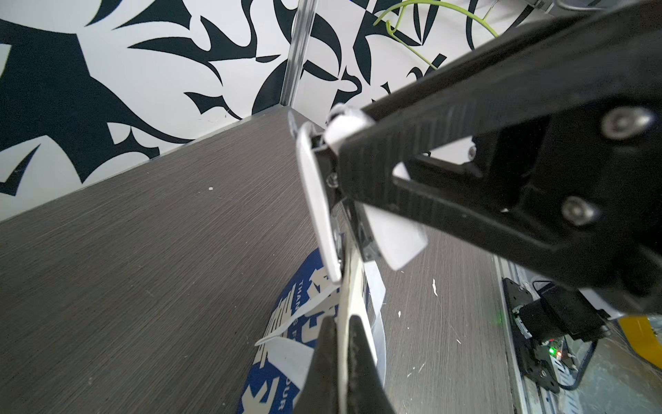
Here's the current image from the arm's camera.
Checking pixel (x=97, y=135) against pixel (x=212, y=170), the one with less depth is pixel (x=97, y=135).
Pixel (x=180, y=347) has a depth from the camera of 10 inches.
Going straight from pixel (x=156, y=203) to pixel (x=212, y=170) covers 4 inches.
Looking at pixel (x=475, y=336) and pixel (x=80, y=139), the camera sits closer to pixel (x=80, y=139).
The scene depth at pixel (x=156, y=203) is 14 inches.
Measured in 3D, the distance from pixel (x=475, y=336) to pixel (x=437, y=17) is 24 inches.
